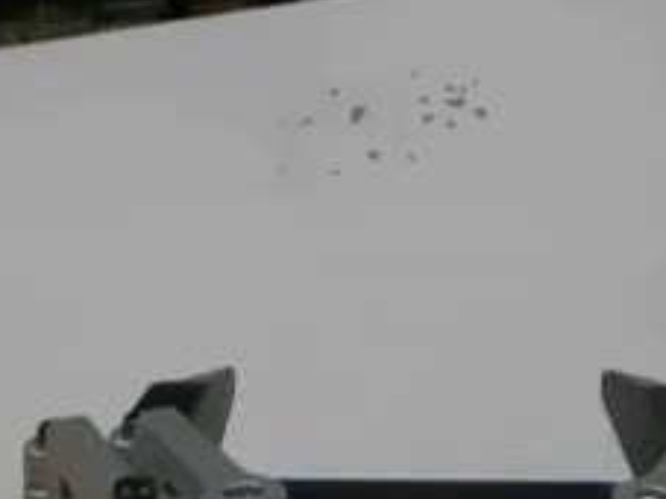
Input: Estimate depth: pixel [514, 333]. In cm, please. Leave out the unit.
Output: 39.0
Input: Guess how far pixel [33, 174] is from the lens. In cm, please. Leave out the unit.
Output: 55.0
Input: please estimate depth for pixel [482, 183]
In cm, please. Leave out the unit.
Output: 46.5
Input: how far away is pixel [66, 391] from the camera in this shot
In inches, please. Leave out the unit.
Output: 16.4
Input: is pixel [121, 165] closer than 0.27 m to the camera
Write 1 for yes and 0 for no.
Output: 0
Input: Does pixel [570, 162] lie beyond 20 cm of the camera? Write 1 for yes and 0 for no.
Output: 1
